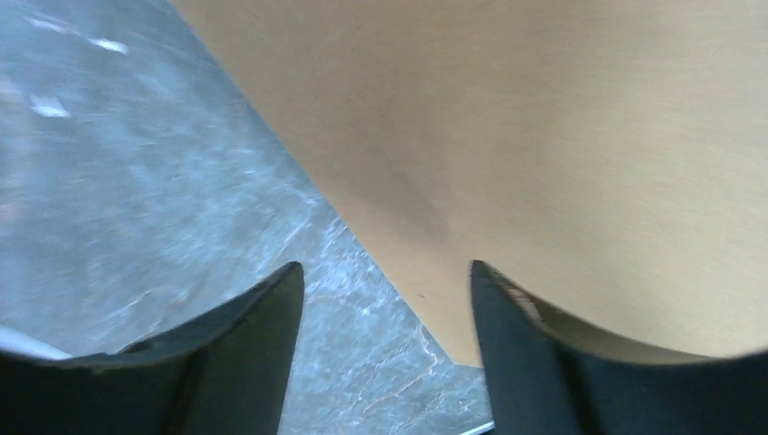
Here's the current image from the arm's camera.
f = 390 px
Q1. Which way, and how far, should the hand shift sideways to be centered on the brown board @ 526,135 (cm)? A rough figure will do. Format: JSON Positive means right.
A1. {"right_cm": 7}

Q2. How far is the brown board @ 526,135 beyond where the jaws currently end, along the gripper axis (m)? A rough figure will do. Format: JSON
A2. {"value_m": 0.07}

